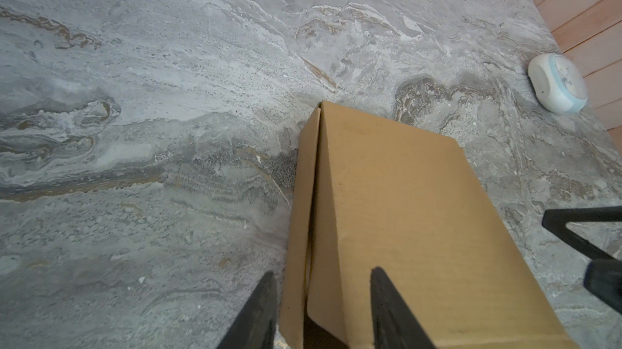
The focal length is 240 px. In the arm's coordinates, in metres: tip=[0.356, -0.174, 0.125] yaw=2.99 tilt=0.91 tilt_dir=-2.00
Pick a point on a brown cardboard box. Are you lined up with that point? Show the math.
Brown cardboard box: at (393, 206)
Spot straight below the gripper: (272, 268)
Gap right in the picture ≈ 0.059 m
Gap up in the picture ≈ 0.036 m
Picture right, in the arm's axes = (cos(yaw), sin(yaw)) = (cos(2.99), sin(2.99)) = (-0.989, 0.151)
Picture up, in the arm's axes = (-sin(yaw), cos(yaw)) = (-0.151, -0.989)
Move = gap right * picture right + gap up * picture up = 0.059 * (-0.989, 0.151) + 0.036 * (-0.151, -0.989) = (-0.064, -0.027) m
Goal = tip + move = (0.356, -0.174) + (-0.064, -0.027) = (0.292, -0.201) m
Distance to move = sqrt((-0.064)^2 + (-0.027)^2) = 0.069 m
Lined up (within 0.02 m)? 0.069 >= 0.02, so no
